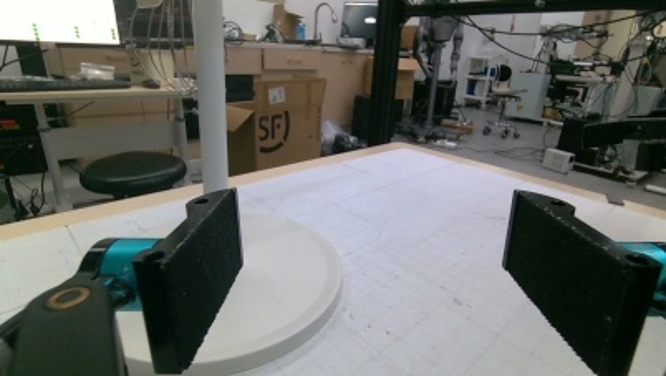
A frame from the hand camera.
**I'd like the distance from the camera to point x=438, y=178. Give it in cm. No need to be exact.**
About 58 cm

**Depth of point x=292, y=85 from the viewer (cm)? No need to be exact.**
About 185 cm

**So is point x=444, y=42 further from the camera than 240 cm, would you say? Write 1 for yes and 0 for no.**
1

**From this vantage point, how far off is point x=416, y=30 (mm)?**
About 3393 mm

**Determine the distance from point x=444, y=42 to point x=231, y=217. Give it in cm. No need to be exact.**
About 368 cm

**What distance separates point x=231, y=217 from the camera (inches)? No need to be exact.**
About 4 in

